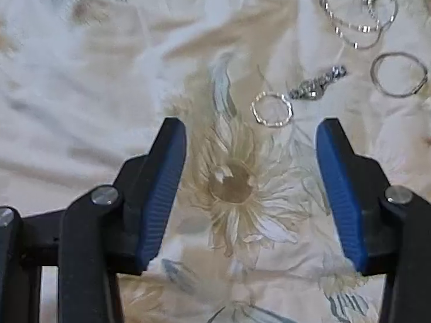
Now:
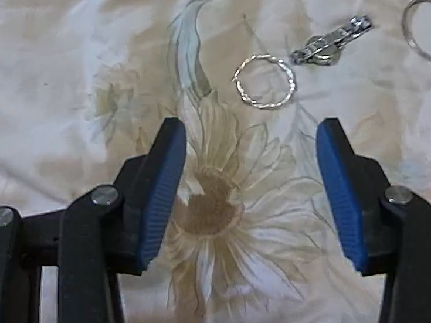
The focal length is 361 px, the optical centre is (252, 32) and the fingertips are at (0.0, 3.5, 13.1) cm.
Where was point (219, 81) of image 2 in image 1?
[242, 108]
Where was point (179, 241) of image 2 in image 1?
[216, 205]
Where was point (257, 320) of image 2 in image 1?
[267, 255]
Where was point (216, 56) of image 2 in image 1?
[240, 92]
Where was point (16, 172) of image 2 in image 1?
[109, 160]
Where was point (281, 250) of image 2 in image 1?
[283, 212]
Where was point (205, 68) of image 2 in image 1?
[233, 99]
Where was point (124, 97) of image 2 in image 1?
[182, 115]
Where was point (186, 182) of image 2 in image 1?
[220, 168]
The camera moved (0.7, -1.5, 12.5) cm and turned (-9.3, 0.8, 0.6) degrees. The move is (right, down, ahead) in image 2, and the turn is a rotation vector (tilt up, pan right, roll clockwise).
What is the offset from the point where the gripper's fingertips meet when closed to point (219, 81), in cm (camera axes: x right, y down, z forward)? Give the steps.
In image 1: (242, 108)
Lens distortion: small
Corrected for the turn = (242, 108) rotated by (9.3, -0.8, -0.6) degrees = (238, 48)
Parallax in y = 48 − 81 = -33 px
Pixels from centre = 48 − 32 = 16 px
Depth = (focal length × move down − pixels from centre × move ahead) ÷ parallax = (361 × (-1.5) − 16 × 12.5) ÷ (-33) = (-541.5 − 200) ÷ (-33) = -741.5 ÷ (-33) = 22.5 cm
Right of the camera = (x − centre x) × depth ÷ focal length = (219 − 252) × 22.5 ÷ 361 = -2.1 cm
Down from the camera = (y − centre y) × depth ÷ focal length = (81 − 32) × 22.5 ÷ 361 = 3.1 cm
From the fingertips = (right, down, depth) − fingertips = (-2.1, 3.1, 22.5) − (0.0, 3.5, 13.1) = (-2.1, -0.4, 9.4) cm
Would closing now pinch that exact spot? no
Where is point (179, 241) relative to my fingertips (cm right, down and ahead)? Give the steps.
In image 1: (216, 205)
Lens distortion: too large to triangulate
Estimated depth ≈ 16.6 cm
Right of the camera ≈ -3.9 cm
Down from the camera ≈ 11.1 cm
From the fingertips = (right, down, depth) − fingertips = (-3.9, 11.1, 16.6) − (0.0, 3.5, 13.1) = (-3.9, 7.6, 3.5) cm
Would closing now pinch that exact spot? no
